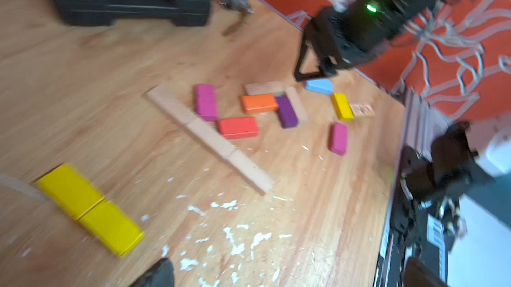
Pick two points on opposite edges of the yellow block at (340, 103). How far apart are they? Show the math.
True size ≈ 6.4 cm
Edge pixels: (337, 93), (347, 120)
Size in the image = √((347 − 337)² + (120 − 93)²) = 29 px
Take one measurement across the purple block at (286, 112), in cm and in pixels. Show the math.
True size ≈ 6.2 cm
Edge pixels: (279, 96), (292, 127)
Size in the image = √((292 − 279)² + (127 − 96)²) = 34 px
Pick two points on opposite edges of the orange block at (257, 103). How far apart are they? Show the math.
True size ≈ 6.1 cm
Edge pixels: (242, 105), (276, 102)
Size in the image = √((276 − 242)² + (105 − 102)²) = 34 px
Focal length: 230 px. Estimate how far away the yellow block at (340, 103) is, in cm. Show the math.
Depth = focal length × true size ÷ size in the image = 230 × 6.4 ÷ 29 = 50.8 cm
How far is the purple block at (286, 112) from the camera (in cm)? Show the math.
Depth = focal length × true size ÷ size in the image = 230 × 6.2 ÷ 34 = 41.9 cm
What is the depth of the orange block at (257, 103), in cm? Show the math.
Depth = focal length × true size ÷ size in the image = 230 × 6.1 ÷ 34 = 41.3 cm
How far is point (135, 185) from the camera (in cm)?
28.9
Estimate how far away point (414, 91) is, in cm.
67.2
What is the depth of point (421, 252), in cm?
40.1
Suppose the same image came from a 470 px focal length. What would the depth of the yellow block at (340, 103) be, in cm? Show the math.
Depth = focal length × true size ÷ size in the image = 470 × 6.4 ÷ 29 = 103.7 cm
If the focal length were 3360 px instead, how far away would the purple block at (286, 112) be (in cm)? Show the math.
Depth = focal length × true size ÷ size in the image = 3360 × 6.2 ÷ 34 = 612.7 cm
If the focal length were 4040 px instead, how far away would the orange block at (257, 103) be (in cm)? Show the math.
Depth = focal length × true size ÷ size in the image = 4040 × 6.1 ÷ 34 = 724.8 cm
